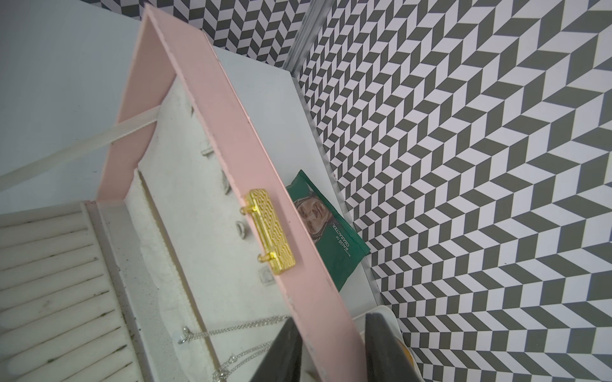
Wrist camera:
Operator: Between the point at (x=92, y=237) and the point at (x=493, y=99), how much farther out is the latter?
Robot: Approx. 9.0cm.
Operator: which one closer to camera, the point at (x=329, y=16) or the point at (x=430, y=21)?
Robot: The point at (x=430, y=21).
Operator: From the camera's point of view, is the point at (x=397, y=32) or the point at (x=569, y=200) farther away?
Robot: The point at (x=397, y=32).
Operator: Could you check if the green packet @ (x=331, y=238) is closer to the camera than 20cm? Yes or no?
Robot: No.
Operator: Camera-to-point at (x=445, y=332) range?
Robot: Approx. 36.4cm.
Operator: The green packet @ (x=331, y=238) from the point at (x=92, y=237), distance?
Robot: Approx. 32.3cm.
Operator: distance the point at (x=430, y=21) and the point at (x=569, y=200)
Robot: Approx. 29.5cm.
